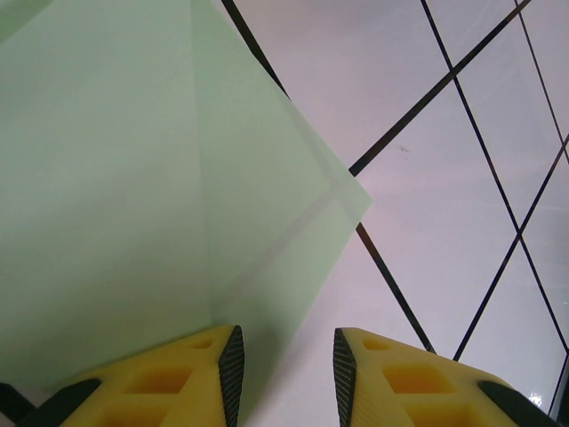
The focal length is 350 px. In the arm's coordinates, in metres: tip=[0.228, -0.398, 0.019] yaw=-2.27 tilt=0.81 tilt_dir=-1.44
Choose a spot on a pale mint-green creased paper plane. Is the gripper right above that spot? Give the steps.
Pale mint-green creased paper plane: at (176, 204)
Spot straight below the gripper: (265, 335)
Gap right in the picture ~ -0.028 m
Gap up in the picture ~ 0.036 m
Picture right, in the arm's axes = (cos(yaw), sin(yaw)) = (cos(-2.27), sin(-2.27)) = (-0.644, -0.765)
Picture up, in the arm's axes = (-sin(yaw), cos(yaw)) = (0.765, -0.644)
Move = gap right * picture right + gap up * picture up = -0.028 * (-0.644, -0.765) + 0.036 * (0.765, -0.644) = (0.046, -0.002) m
Goal = tip + move = (0.228, -0.398) + (0.046, -0.002) = (0.274, -0.400) m
Distance to move = sqrt(0.046**2 + (-0.002)**2) = 0.046 m
Lined up (within 0.02 m)? 0.046 >= 0.02, so no
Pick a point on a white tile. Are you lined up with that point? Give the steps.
White tile: at (437, 222)
Spot straight below the gripper: (265, 335)
Gap right in the picture ~ 0.088 m
Gap up in the picture ~ 0.037 m
Picture right, in the arm's axes = (cos(yaw), sin(yaw)) = (cos(-2.27), sin(-2.27)) = (-0.644, -0.765)
Picture up, in the arm's axes = (-sin(yaw), cos(yaw)) = (0.765, -0.644)
Move = gap right * picture right + gap up * picture up = 0.088 * (-0.644, -0.765) + 0.037 * (0.765, -0.644) = (-0.028, -0.091) m
Goal = tip + move = (0.228, -0.398) + (-0.028, -0.091) = (0.200, -0.489) m
Distance to move = sqrt((-0.028)**2 + (-0.091)**2) = 0.095 m
Lined up (within 0.02 m)? 0.095 >= 0.02, so no
